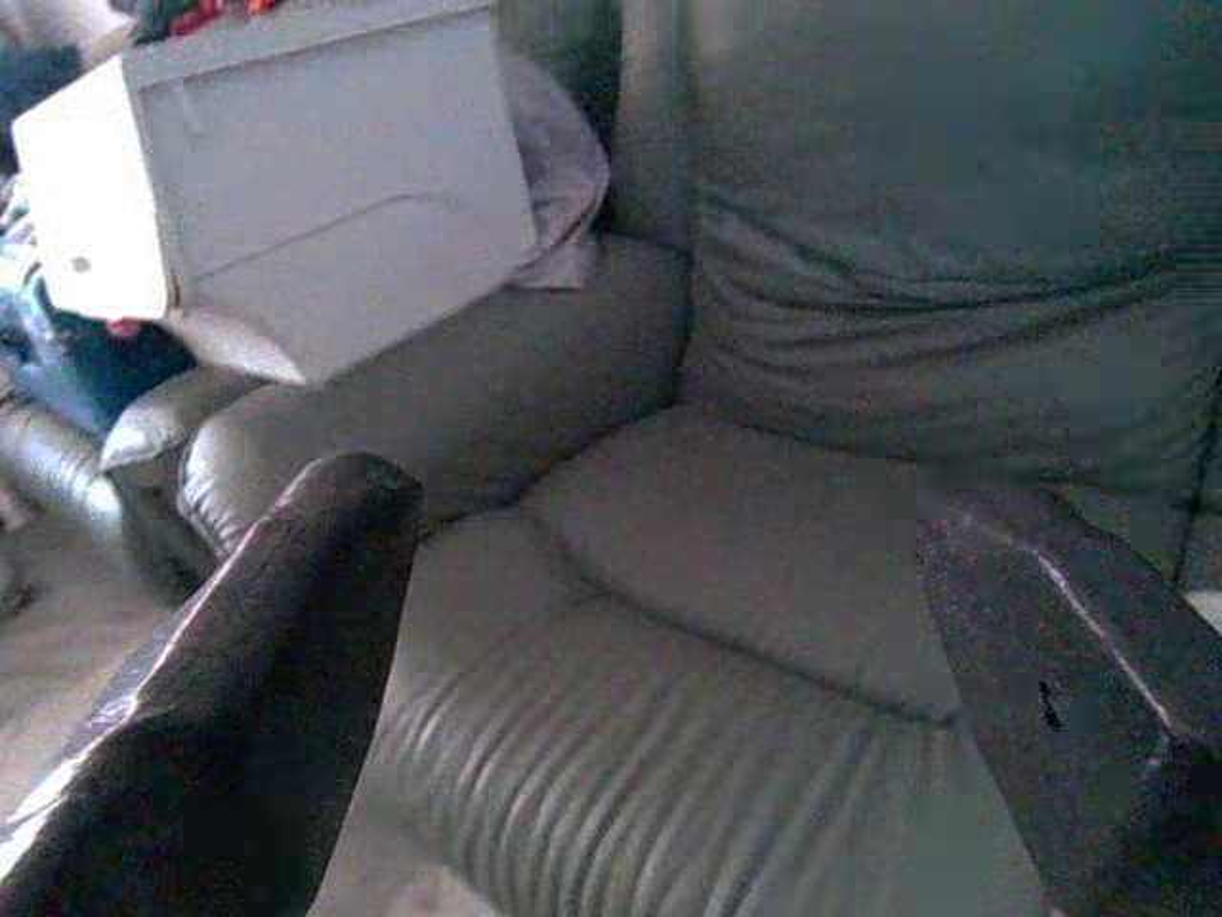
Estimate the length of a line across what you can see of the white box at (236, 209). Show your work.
Real span: about 50.1 cm
Edge pixels: (42, 253), (516, 147)
Apparent span = sqrt((516 - 42)^2 + (253 - 147)^2) = 486 px
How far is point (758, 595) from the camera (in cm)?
59.6
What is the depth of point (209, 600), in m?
0.065
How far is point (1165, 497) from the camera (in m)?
0.628
